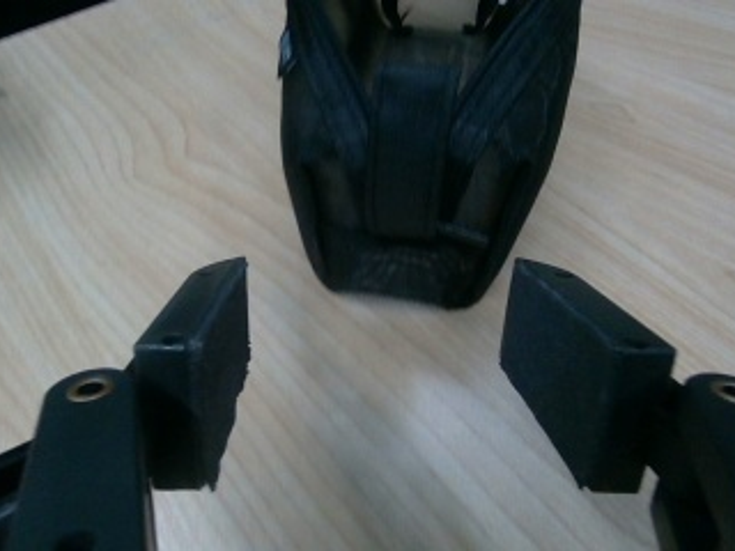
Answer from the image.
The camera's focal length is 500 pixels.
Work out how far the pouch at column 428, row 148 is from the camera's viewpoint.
approximately 12.1 cm
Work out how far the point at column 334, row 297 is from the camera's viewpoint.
approximately 17.5 cm
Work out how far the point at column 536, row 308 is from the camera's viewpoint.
approximately 9.3 cm
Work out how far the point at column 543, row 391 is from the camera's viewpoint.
approximately 9.1 cm
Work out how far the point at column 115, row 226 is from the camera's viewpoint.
approximately 19.9 cm
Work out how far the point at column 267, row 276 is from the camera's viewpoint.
approximately 18.1 cm
